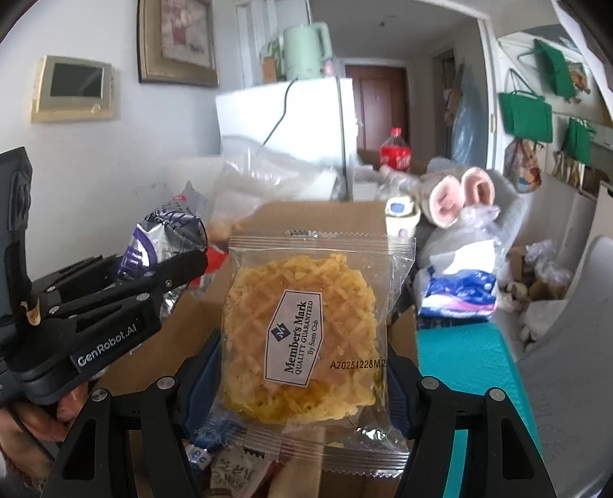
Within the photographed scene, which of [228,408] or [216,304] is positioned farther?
[216,304]

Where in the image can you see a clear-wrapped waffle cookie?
(304, 334)

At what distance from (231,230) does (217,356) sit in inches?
15.10

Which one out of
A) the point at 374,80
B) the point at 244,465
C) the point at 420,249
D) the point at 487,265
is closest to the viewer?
the point at 244,465

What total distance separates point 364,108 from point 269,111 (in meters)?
3.033

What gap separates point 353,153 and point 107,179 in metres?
0.785

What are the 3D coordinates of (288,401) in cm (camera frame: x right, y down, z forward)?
(-0.7, 5.7, 8.1)

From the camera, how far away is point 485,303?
1.074ft

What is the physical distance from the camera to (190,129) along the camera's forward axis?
761 millimetres

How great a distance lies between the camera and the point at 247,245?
13.3 centimetres

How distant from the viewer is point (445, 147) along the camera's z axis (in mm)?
2254

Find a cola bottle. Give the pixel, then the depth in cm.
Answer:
[396, 153], 63.1 cm

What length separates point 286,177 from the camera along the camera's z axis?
42.7cm

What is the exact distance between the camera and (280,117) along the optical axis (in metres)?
0.790

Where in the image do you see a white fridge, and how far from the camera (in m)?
(304, 113), 0.782 m

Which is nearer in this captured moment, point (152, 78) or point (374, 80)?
point (152, 78)

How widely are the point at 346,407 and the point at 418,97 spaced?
3.618 m

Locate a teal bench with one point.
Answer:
(464,374)

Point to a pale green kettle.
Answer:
[308,49]

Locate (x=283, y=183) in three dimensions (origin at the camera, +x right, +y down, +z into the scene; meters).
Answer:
(-0.041, -0.118, 0.437)

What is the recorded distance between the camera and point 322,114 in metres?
0.784

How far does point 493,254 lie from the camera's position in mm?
325
